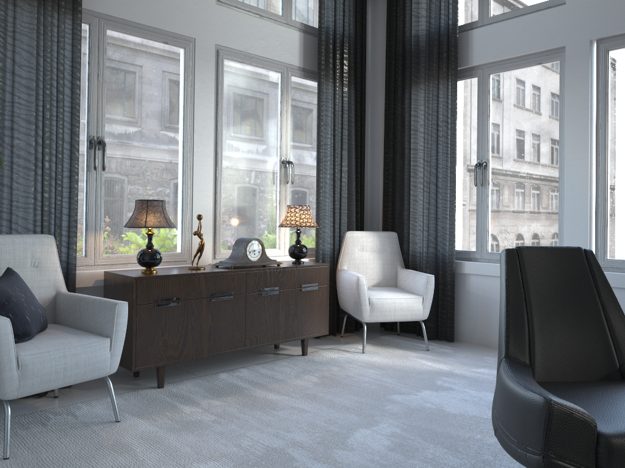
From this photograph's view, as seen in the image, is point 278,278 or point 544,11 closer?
point 278,278

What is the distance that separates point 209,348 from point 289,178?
1523 millimetres

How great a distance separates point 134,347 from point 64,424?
1.60 feet

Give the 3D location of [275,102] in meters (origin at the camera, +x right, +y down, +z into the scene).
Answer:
(-0.28, -0.82, 4.03)

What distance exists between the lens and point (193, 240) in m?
3.53

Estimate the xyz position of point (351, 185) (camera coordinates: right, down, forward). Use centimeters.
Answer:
(31, -22, 435)

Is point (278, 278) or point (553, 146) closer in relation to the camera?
point (278, 278)

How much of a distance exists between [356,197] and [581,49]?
6.23ft

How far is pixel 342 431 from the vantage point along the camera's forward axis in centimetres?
231

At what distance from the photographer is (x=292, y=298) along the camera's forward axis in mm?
3461

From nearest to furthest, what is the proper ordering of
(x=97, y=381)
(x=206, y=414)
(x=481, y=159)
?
(x=206, y=414) < (x=97, y=381) < (x=481, y=159)

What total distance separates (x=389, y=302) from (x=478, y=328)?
783 millimetres

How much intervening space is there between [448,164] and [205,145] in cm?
182

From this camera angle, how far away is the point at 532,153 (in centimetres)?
378

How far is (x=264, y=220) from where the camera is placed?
3959mm

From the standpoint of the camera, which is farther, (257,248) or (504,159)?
(504,159)

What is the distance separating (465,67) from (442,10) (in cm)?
49

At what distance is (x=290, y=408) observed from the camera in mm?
2590

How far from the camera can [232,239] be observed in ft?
12.4

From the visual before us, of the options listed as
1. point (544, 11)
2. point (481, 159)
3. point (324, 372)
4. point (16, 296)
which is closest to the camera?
point (16, 296)

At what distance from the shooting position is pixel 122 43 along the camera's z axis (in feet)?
10.6

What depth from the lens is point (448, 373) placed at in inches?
127

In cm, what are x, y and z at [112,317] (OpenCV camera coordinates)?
(-89, 47, 240)
